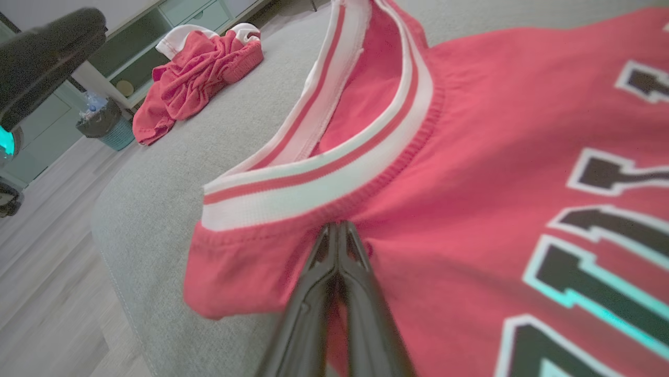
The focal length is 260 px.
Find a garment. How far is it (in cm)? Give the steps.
Location: (212, 58)
Opposite edges: (162, 39), (208, 99)
Size in the image = √((208 − 162)² + (99 − 39)²) = 76 px
Real size ≈ 10.0 cm
Depth = focal length × real size / size in the image = 260 × 10.0 / 76 = 34.2 cm
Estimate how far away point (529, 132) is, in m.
0.08
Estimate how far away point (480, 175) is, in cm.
8.4
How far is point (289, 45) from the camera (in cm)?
34.4
